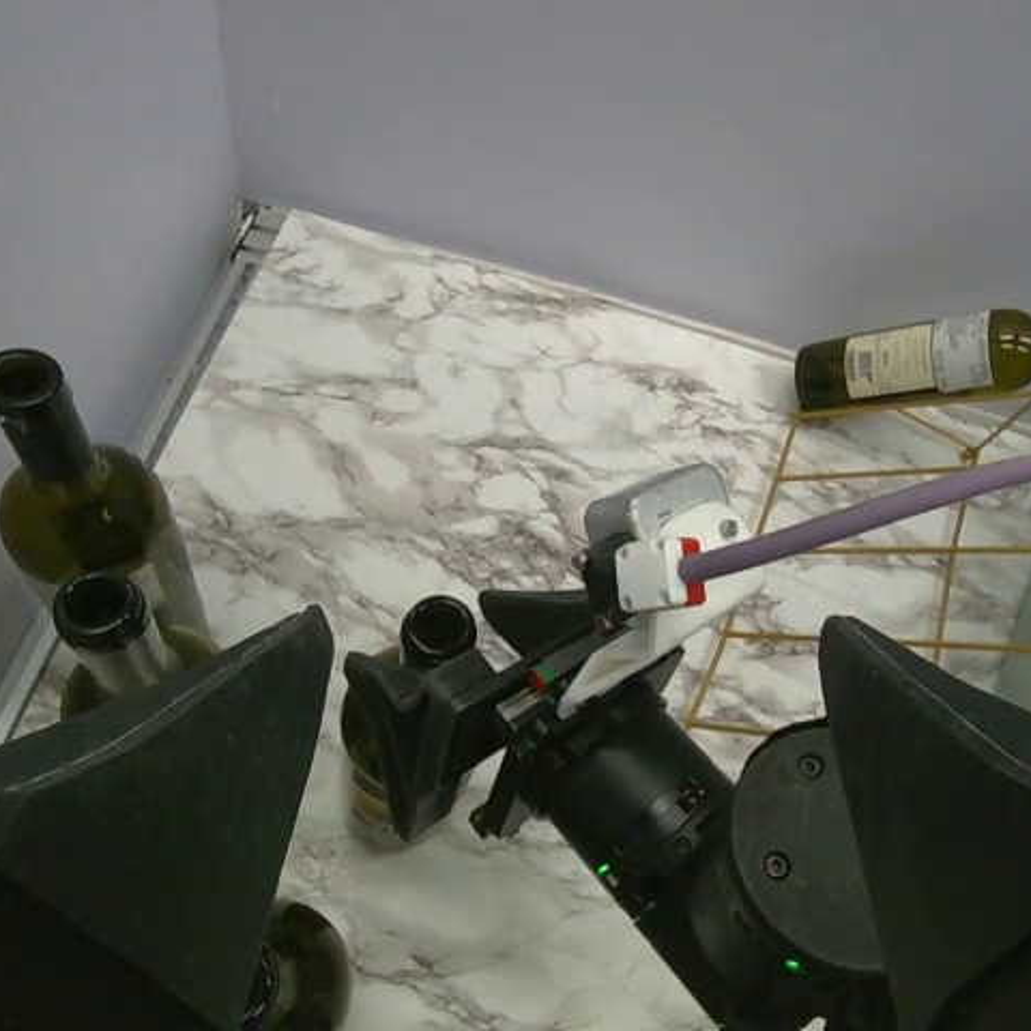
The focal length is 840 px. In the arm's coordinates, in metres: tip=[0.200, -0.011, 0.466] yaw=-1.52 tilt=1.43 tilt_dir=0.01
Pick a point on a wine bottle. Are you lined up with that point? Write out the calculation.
Wine bottle: pixel (437, 628)
Where the gripper would land if lowered straight down: (395, 925)
Error right in the picture ≈ -0.012 m, ignoring height (the point only appears right of the landing spot because of the viewpoint)
Error up in the picture ≈ 0.075 m
Picture right, in the arm's axes = (cos(yaw), sin(yaw)) = (cos(-1.52), sin(-1.52)) = (0.051, -0.999)
Picture up, in the arm's axes = (-sin(yaw), cos(yaw)) = (0.999, 0.051)
Move = error right × picture right + error up × picture up = -0.012 × (0.051, -0.999) + 0.075 × (0.999, 0.051) = (0.074, 0.016) m
New position = tip + move = (0.200, -0.011) + (0.074, 0.016) = (0.274, 0.005) m
Length of the move = √(0.074² + 0.016²) = 0.076 m
Lined up (within 0.02 m)? 0.076 ≥ 0.02, so no
